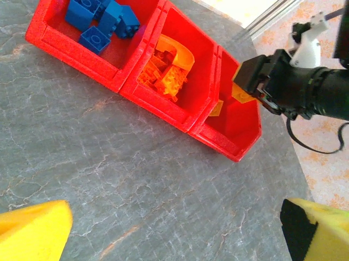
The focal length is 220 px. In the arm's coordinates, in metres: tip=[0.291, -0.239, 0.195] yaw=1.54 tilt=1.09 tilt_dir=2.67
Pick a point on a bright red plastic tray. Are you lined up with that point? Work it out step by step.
Bright red plastic tray: pixel (159, 106)
Spot straight below the gripper: (68, 228)
Gap right in the picture: about 0.081 m
Gap up in the picture: about 0.162 m
Picture right, in the arm's axes = (cos(yaw), sin(yaw)) = (cos(1.54), sin(1.54)) = (0.031, 1.000)
Picture up, in the arm's axes = (-sin(yaw), cos(yaw)) = (-1.000, 0.031)
Move = gap right * picture right + gap up * picture up = 0.081 * (0.031, 1.000) + 0.162 * (-1.000, 0.031) = (-0.159, 0.086) m
Target = tip + move = (0.291, -0.239) + (-0.159, 0.086) = (0.132, -0.153) m
Length of the move = sqrt((-0.159)^2 + 0.086^2) = 0.181 m
Lined up (within 0.02 m)? 0.181 >= 0.02, so no
